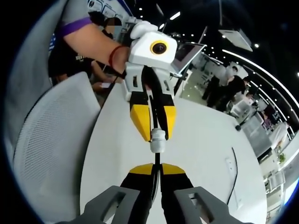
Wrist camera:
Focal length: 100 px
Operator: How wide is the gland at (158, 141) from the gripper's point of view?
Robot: Around 1.8 centimetres.
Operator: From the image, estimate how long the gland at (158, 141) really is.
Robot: Around 3.1 centimetres.
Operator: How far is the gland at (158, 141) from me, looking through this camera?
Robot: Around 11.7 centimetres.
